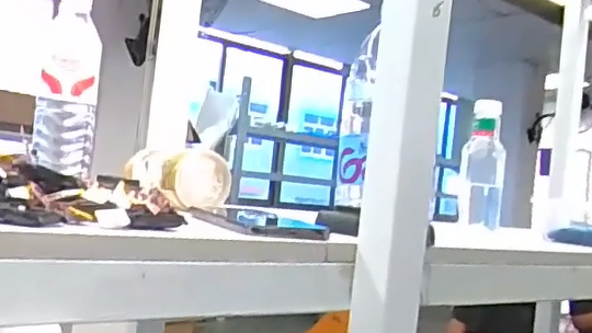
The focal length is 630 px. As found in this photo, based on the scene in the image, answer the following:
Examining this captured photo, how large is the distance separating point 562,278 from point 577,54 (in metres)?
0.485

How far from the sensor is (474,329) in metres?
1.764

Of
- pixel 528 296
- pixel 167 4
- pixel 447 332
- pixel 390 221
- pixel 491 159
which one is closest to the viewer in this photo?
pixel 390 221

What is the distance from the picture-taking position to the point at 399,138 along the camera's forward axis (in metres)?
0.489

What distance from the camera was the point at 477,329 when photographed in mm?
1754

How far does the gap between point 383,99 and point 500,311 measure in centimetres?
131.7

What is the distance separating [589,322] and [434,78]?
6.188ft

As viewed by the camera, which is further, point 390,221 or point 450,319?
point 450,319

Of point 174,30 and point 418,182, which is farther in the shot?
point 174,30

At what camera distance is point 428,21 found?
1.616 ft

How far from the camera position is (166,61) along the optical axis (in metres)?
0.852

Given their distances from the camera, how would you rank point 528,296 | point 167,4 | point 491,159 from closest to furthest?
point 167,4, point 491,159, point 528,296

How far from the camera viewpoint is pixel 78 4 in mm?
684

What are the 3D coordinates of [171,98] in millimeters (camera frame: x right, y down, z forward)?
(-167, -92, 848)

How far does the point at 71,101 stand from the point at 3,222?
28.2cm

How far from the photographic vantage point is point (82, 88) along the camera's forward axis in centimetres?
65.3

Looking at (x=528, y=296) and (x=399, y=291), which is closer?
(x=399, y=291)

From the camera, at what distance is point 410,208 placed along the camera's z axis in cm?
49.0

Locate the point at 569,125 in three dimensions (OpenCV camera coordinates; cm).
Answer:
(57.5, -8.6, 132.4)

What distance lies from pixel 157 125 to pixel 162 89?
49 mm

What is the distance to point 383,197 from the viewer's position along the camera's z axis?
0.496 m

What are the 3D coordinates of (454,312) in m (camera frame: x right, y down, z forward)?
(0.456, 0.421, 1.813)

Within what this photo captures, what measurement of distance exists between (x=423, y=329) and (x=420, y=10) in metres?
1.613
